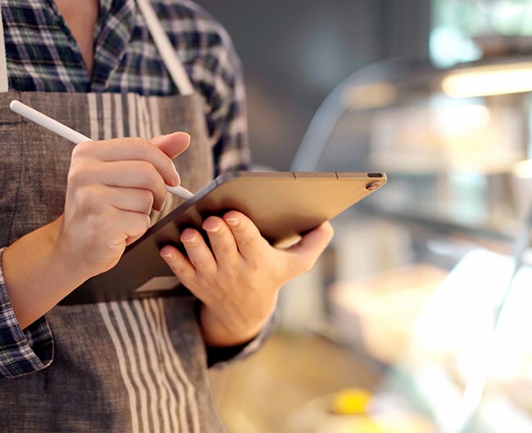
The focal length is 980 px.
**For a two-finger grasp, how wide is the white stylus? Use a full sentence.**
The span of the white stylus from edge to edge is 0.3in.

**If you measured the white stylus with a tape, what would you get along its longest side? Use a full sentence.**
The length of the white stylus is about 6.1in.

